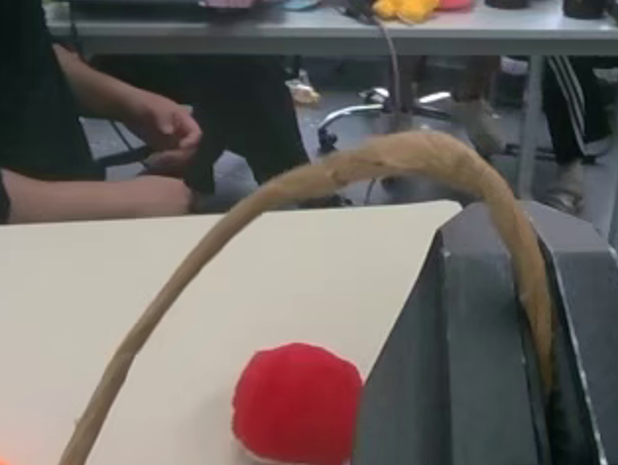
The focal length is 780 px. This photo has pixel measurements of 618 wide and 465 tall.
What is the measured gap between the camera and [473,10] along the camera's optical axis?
1.075 m

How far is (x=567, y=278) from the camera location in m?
0.071

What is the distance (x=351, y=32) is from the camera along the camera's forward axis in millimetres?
1025

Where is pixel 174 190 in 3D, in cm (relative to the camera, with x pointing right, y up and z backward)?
(-15.2, 5.0, -91.5)

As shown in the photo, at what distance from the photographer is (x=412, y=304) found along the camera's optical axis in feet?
0.246

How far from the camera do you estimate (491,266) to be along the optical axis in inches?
2.88

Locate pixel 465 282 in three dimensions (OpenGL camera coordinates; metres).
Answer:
(0.014, -0.005, -0.071)

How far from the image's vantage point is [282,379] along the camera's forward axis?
0.369m

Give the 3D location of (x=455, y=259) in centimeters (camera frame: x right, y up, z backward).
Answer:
(1.4, -0.3, -7.4)

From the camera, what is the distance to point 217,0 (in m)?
1.018

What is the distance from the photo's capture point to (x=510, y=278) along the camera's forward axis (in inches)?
2.81

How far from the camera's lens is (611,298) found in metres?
0.069

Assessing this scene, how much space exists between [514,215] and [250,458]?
0.332m
